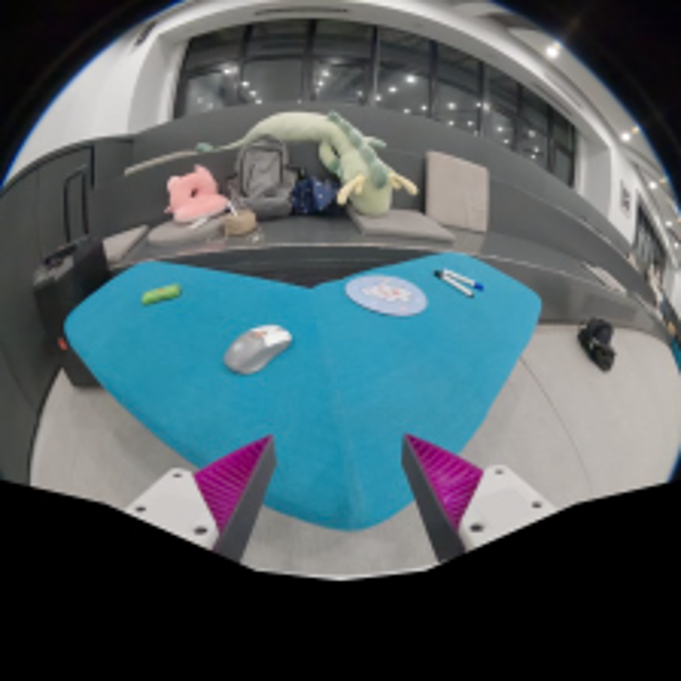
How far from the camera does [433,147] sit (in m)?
1.507

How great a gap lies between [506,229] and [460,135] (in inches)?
33.48

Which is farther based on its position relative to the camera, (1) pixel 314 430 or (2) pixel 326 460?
(1) pixel 314 430

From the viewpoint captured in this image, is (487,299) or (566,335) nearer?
(487,299)

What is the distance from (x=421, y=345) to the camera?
49.4cm

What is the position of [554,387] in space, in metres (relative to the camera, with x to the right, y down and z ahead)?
(1.062, 0.239, 0.976)

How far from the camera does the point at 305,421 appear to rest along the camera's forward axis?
13.77 inches

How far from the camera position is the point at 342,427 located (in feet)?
1.132

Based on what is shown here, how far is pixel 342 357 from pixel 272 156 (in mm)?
1131

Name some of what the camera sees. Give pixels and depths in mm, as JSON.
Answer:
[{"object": "mouse", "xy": [259, 348], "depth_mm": 415}, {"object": "flat round disc", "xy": [387, 296], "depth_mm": 622}]

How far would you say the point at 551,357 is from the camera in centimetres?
115.9

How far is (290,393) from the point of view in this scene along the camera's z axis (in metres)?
0.385

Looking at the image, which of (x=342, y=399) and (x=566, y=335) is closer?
(x=342, y=399)

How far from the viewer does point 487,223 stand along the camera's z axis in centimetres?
150.1

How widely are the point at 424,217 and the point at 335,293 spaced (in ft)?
3.313

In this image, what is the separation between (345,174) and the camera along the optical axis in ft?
3.299

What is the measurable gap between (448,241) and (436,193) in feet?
1.454

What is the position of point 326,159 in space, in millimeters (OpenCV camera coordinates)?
(-71, -916, 1129)
